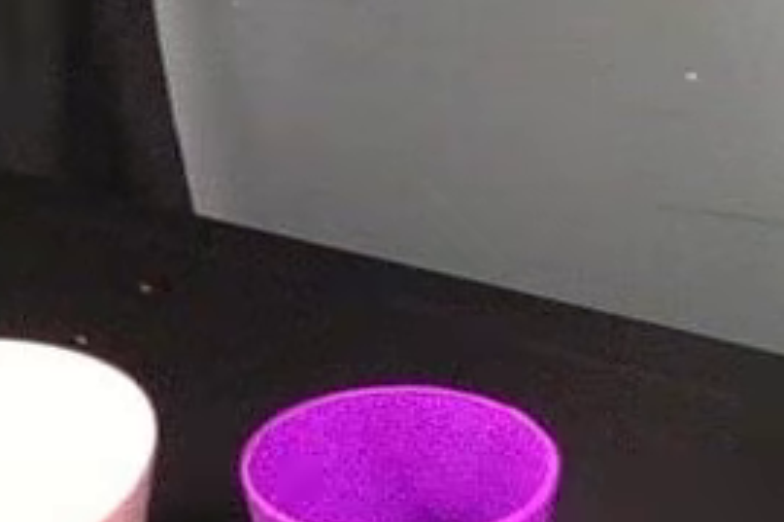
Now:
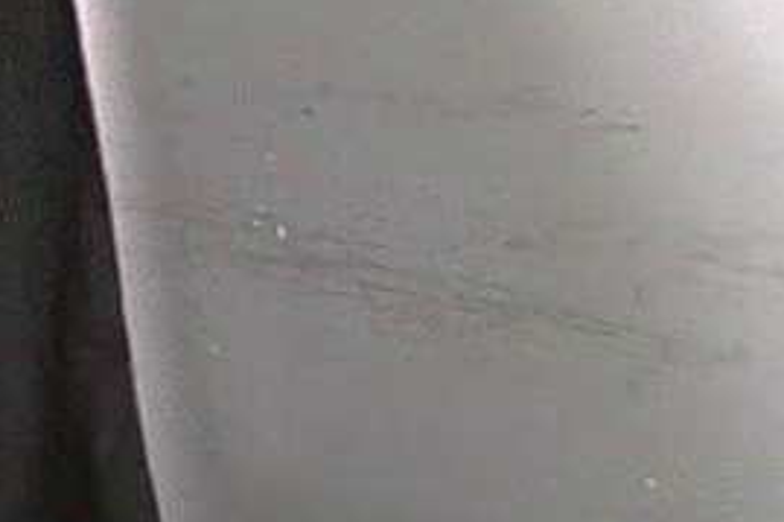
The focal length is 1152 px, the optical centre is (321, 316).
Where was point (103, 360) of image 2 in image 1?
[125, 7]
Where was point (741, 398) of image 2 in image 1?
out of view
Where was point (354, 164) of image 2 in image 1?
out of view
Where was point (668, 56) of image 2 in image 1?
out of view
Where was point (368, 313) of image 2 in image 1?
out of view
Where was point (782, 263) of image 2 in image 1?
out of view
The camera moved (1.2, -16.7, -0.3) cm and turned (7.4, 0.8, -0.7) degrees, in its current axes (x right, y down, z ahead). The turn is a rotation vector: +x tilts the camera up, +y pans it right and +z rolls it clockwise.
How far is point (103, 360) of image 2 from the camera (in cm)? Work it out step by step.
In image 1: (125, 7)
Lens distortion: small
With the camera's turn undone = (125, 7) rotated by (-7.4, -0.8, 0.7) degrees = (116, 159)
Disparity in y = 159 - 360 = -201 px
Pixels from centre = 159 - 316 = -157 px
Depth = (focal length * move down - pixels from centre * move ahead) / disparity = (1152 * (-16.7) - (-157) * (-0.3)) / (-201) = (-19238.4 - 47.1) / (-201) = -19285.5 / (-201) = 95.9 cm
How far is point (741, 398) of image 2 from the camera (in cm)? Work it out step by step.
In image 1: out of view, so can't triangulate
Depth: about 70.9 cm
